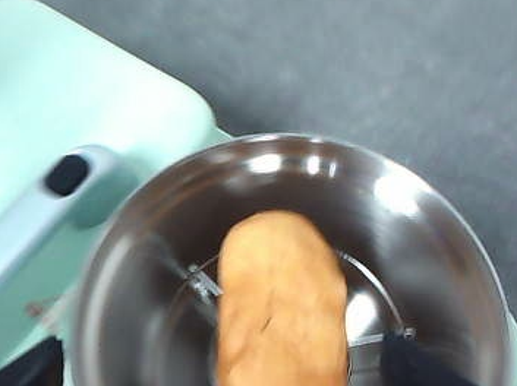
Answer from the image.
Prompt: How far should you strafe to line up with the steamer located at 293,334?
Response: Right by 0.026m

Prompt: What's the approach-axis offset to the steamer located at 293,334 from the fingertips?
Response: 0.094m

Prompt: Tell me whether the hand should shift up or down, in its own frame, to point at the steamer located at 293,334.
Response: Down

